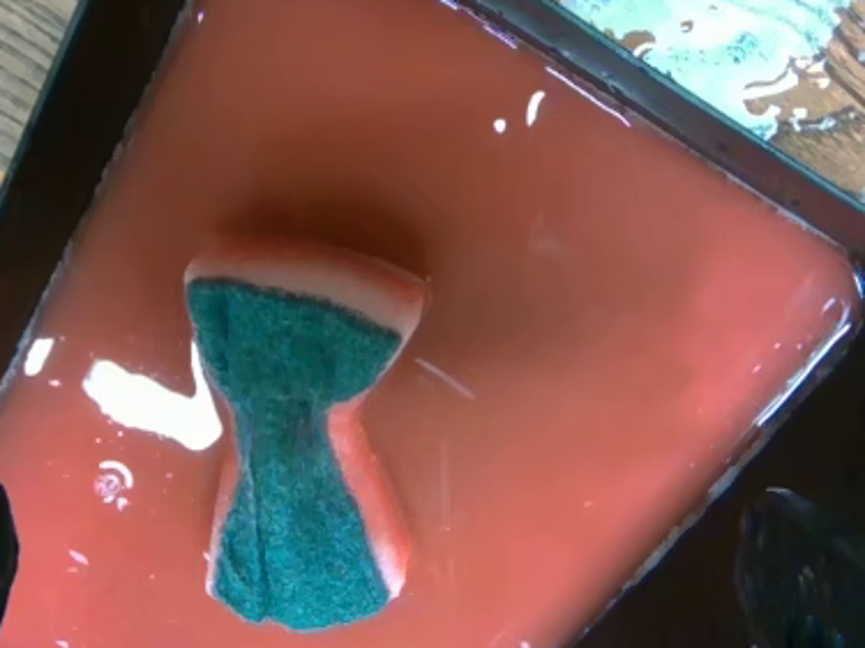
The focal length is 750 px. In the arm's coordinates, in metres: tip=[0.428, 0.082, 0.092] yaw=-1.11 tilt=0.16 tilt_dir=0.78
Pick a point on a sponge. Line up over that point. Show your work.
Sponge: pixel (307, 312)
Where the gripper would land: (391, 320)
Error right in the picture: about -0.018 m
Error up in the picture: about 0.002 m
Picture right, in the arm's axes = (cos(yaw), sin(yaw)) = (cos(-1.11), sin(-1.11)) = (0.445, -0.896)
Picture up, in the arm's axes = (-sin(yaw), cos(yaw)) = (0.896, 0.445)
Move = error right * picture right + error up * picture up = -0.018 * (0.445, -0.896) + 0.002 * (0.896, 0.445) = (-0.006, 0.017) m
Goal = tip + move = (0.428, 0.082) + (-0.006, 0.017) = (0.422, 0.099) m
Distance to move = sqrt((-0.006)^2 + 0.017^2) = 0.018 m
Lined up to begin with (within 0.02 m)? 0.018 < 0.02, so yes
